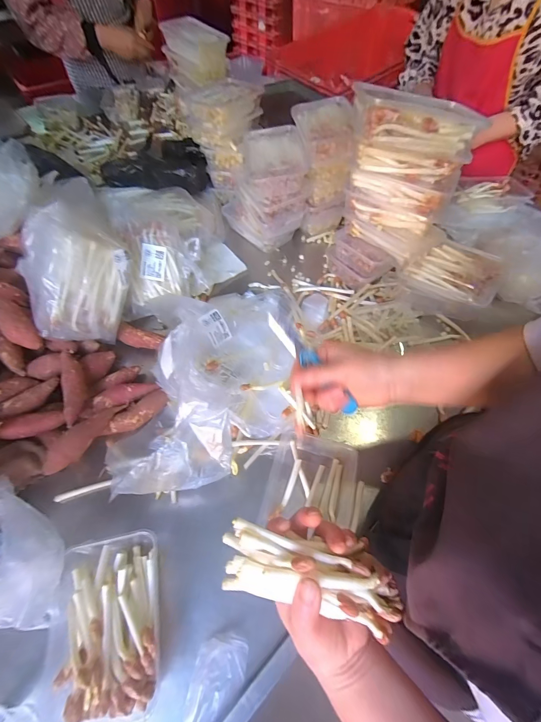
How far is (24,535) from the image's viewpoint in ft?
1.017

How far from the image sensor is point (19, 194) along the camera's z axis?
1.707 feet

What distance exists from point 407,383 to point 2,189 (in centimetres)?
68.2

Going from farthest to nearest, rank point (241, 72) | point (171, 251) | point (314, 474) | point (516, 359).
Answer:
point (241, 72) → point (171, 251) → point (314, 474) → point (516, 359)

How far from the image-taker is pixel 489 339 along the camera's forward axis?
0.315 m

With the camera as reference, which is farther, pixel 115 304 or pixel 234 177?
pixel 234 177

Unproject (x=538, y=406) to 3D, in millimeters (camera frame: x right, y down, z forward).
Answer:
(178, 30, 203)

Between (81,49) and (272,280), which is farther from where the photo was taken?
(81,49)

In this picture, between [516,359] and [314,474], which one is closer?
[516,359]

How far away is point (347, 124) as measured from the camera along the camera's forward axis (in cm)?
55.8

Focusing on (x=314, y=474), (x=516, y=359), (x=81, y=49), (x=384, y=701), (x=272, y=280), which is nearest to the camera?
(x=384, y=701)

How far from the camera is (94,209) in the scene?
638 millimetres

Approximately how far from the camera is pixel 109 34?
3.431ft

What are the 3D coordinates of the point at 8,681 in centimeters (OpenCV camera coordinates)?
(-28.5, 34.9, 33.2)

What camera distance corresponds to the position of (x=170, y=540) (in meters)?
0.423

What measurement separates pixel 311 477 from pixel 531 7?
1.068 meters

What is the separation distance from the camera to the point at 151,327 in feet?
1.934

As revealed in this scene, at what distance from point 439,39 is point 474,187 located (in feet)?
1.348

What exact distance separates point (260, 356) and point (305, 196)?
0.340 metres

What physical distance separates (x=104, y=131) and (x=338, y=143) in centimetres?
85.8

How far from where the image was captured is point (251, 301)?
60.2 cm

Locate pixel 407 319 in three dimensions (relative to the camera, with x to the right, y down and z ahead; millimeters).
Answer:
(268, -81, 595)

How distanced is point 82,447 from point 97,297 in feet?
0.746
